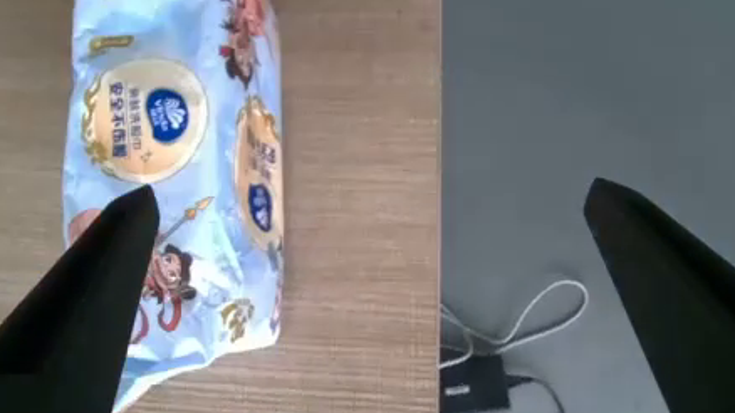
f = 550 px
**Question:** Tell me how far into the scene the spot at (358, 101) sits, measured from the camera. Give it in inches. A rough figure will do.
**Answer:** 13

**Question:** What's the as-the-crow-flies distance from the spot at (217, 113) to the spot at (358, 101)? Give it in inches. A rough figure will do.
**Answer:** 5

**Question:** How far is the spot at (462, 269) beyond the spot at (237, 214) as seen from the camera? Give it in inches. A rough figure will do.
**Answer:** 34

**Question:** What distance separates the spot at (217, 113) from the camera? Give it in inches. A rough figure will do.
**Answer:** 9

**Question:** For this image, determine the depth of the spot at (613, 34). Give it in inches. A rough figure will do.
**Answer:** 47

